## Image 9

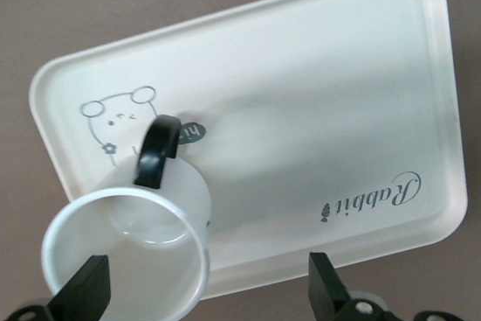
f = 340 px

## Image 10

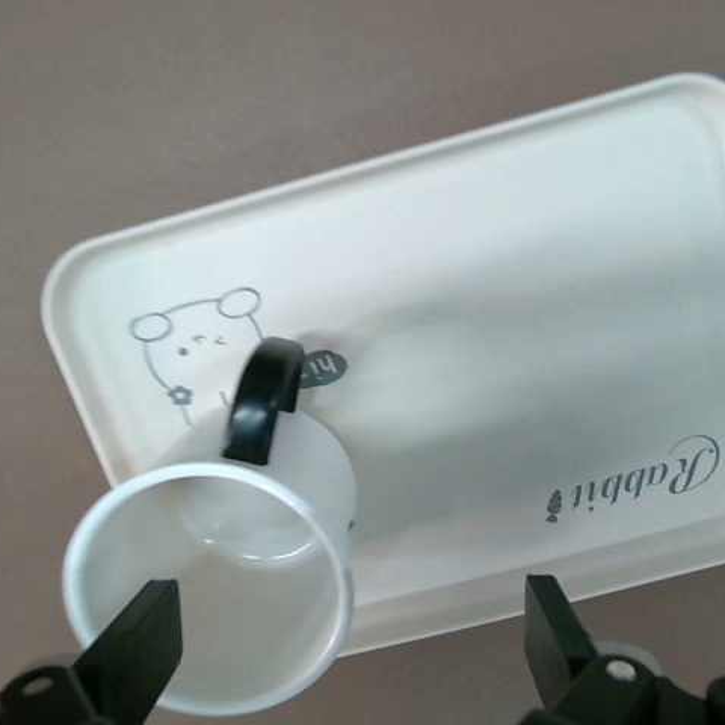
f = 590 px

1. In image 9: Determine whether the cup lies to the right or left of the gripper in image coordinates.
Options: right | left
left
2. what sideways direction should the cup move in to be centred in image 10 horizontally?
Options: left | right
right
